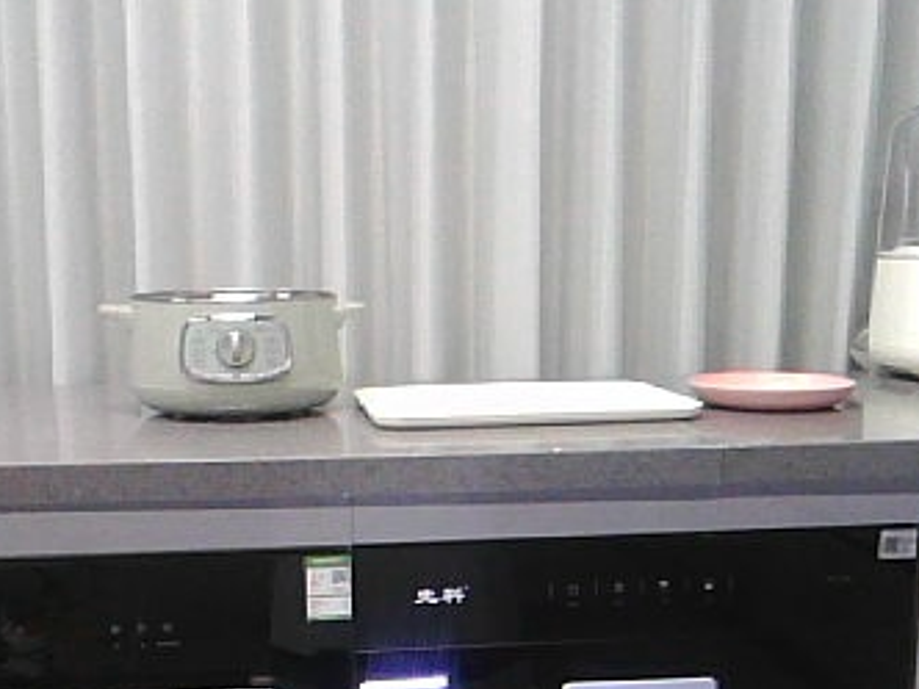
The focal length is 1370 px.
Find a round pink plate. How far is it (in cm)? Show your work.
Position in the image: (740, 388)
Endpoints: (693, 391), (851, 391)
Apparent size = 851 - 693 = 158 px
Real size ~ 17.8 cm
Distance = focal length * real size / apparent size = 1370 * 17.8 / 158 = 154.3 cm
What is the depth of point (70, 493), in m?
1.280
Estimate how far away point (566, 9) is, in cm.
187.0
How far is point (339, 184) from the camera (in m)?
1.844
